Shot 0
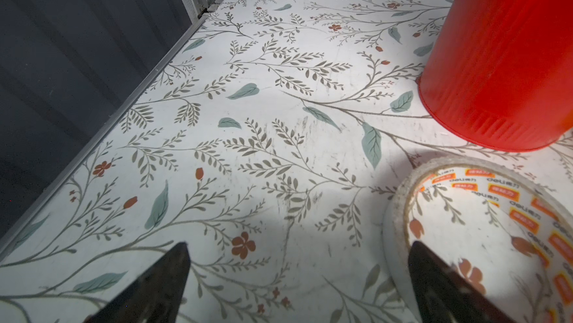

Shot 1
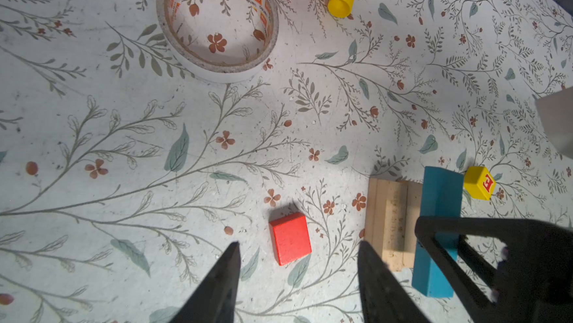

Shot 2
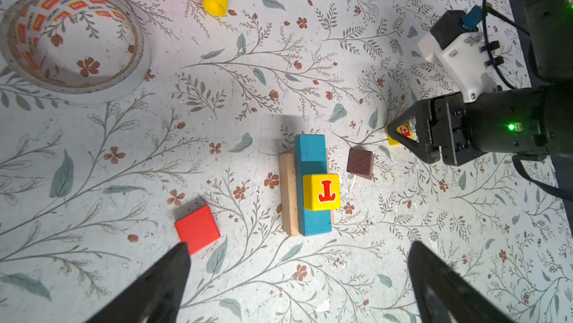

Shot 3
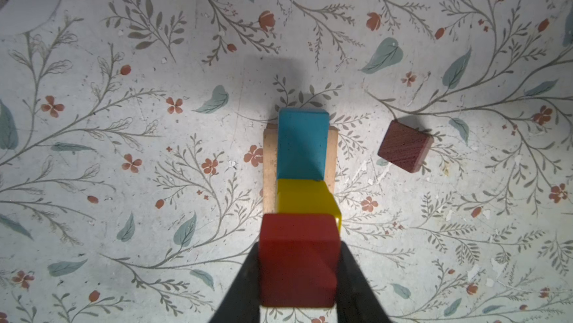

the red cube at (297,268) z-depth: 3.2 inches.
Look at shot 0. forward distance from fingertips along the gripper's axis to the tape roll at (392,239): 0.7 inches.
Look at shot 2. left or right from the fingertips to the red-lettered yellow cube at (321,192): Right.
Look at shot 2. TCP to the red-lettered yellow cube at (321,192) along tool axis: 3.5 inches.
